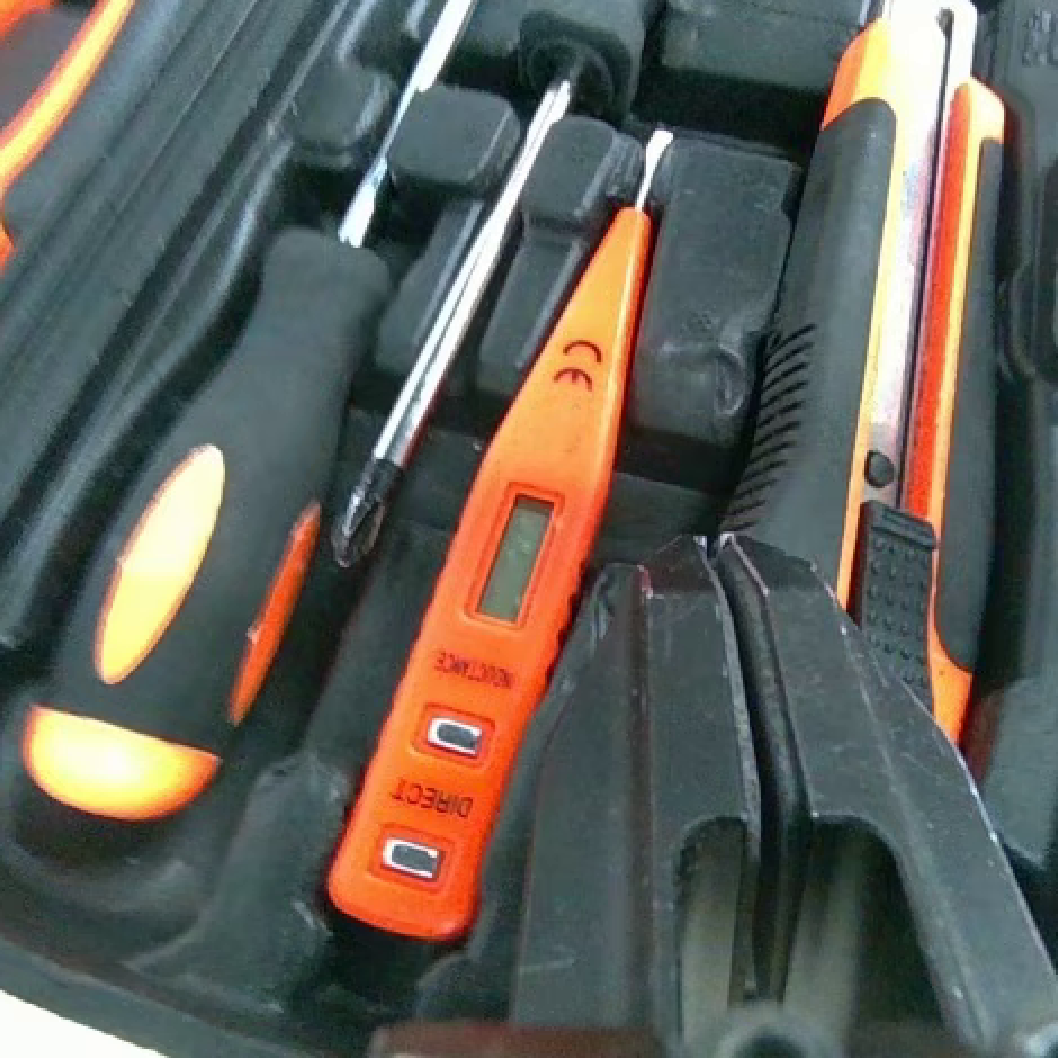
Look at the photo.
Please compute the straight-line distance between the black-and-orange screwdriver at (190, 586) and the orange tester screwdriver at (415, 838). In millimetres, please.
It's about 41 mm.
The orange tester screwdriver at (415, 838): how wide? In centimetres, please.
1.7 cm
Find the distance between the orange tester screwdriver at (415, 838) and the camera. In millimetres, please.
Close to 99 mm.
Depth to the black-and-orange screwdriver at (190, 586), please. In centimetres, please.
Roughly 10.6 cm from the viewpoint.
